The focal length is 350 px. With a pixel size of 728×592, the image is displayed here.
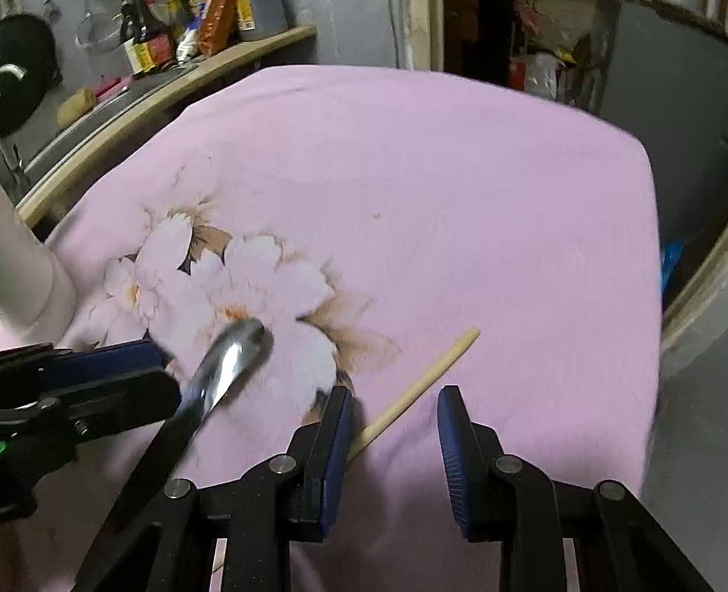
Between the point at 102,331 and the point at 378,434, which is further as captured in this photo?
the point at 102,331

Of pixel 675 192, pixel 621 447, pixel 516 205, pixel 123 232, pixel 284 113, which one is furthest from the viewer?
pixel 675 192

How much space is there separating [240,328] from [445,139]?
0.178 meters

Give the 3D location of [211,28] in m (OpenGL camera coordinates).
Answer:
(-0.320, 0.539, -0.510)

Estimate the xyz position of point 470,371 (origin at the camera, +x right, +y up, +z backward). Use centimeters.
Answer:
(4.0, -2.8, -12.6)

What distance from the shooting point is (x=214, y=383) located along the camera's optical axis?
0.427 feet

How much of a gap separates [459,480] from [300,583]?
0.066 m

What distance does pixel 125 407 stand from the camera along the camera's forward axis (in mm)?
93

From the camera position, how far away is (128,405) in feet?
0.310

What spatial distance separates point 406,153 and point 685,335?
2.842 feet

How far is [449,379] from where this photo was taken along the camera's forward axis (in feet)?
0.410

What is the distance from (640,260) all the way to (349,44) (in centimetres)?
67.9

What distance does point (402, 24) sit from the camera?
0.504 metres

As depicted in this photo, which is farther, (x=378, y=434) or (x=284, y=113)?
(x=284, y=113)

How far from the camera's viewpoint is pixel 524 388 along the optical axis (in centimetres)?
11.9

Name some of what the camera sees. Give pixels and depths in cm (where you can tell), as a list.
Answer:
- wooden chopstick (421, 384): 12.6 cm
- sink faucet (12, 71)

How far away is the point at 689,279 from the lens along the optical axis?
0.580m

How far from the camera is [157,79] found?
0.553 m
